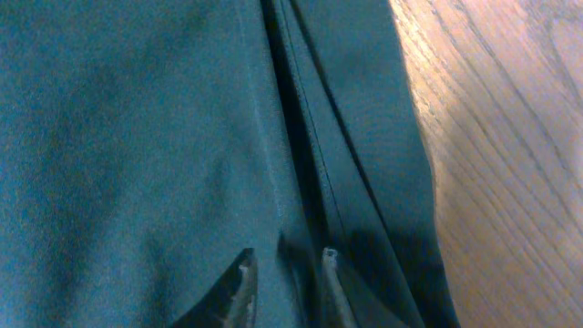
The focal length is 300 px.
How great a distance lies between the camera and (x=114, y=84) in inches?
4.72

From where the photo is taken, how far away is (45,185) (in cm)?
11.6

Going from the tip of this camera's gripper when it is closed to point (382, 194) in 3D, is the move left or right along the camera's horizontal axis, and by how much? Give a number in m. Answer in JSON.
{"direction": "right", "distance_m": 0.040}

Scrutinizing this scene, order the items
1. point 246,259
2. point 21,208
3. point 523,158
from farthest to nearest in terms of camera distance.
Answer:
point 523,158 > point 21,208 > point 246,259

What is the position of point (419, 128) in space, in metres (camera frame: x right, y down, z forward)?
(0.059, -0.016, 0.132)

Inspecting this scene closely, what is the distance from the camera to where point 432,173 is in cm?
13.1

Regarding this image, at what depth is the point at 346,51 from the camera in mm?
130

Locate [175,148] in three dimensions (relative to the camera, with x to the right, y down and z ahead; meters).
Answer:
(-0.047, -0.006, 0.122)

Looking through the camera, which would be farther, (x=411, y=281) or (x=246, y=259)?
(x=411, y=281)

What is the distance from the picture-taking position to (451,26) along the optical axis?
0.135m

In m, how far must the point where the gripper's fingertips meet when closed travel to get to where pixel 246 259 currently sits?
0.019

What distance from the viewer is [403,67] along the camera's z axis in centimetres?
13.3

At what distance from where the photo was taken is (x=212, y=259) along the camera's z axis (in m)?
0.119

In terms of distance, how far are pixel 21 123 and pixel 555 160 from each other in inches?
9.06

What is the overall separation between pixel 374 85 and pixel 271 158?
56 mm

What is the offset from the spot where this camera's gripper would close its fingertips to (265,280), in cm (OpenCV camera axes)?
(-0.9, 1.3, 2.5)

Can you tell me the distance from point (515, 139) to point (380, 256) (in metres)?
0.083

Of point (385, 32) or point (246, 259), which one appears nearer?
point (246, 259)

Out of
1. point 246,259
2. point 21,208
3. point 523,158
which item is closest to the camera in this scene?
point 246,259

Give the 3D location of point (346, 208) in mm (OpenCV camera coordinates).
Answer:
(24, 19, 123)

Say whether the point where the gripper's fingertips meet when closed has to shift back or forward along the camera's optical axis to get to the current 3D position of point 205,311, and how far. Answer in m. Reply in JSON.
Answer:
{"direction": "back", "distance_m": 0.038}

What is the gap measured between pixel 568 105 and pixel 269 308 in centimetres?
16.4

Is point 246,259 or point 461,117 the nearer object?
point 246,259

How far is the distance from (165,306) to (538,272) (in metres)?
0.163

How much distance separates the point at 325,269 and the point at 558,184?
125 mm

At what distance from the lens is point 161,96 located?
0.402ft

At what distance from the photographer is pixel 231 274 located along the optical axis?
0.073 metres
